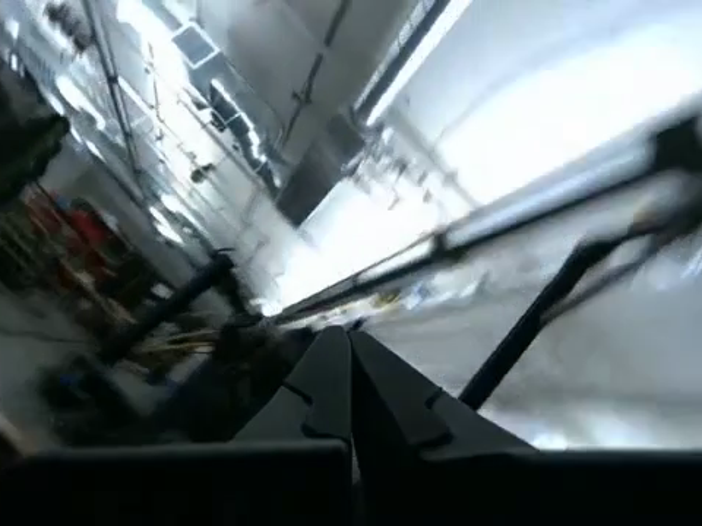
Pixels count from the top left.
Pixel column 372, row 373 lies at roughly eight centimetres from the camera.
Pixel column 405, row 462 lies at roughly seven centimetres from the camera.
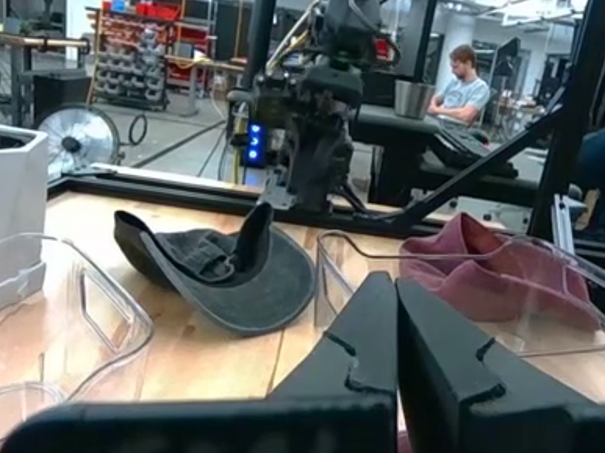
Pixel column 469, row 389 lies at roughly six centimetres from the camera.
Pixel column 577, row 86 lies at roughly sixty-nine centimetres from the camera.
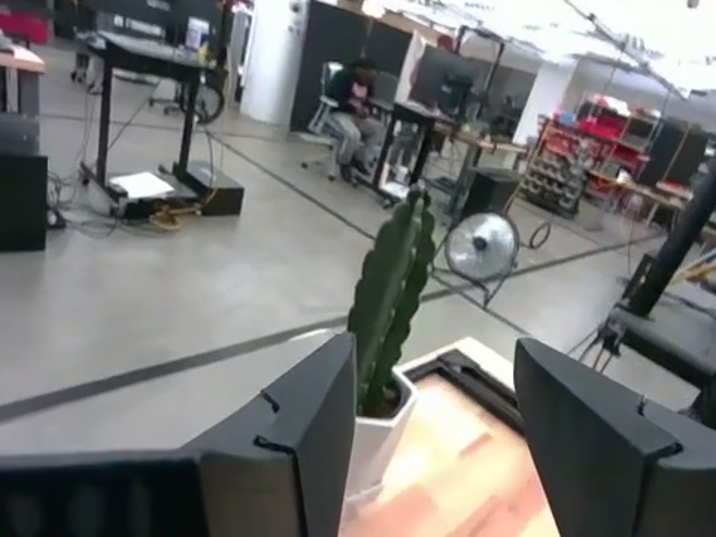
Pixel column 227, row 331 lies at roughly two hundred eighteen centimetres from the camera.
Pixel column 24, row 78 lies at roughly two hundred thirty-one centimetres from the camera.
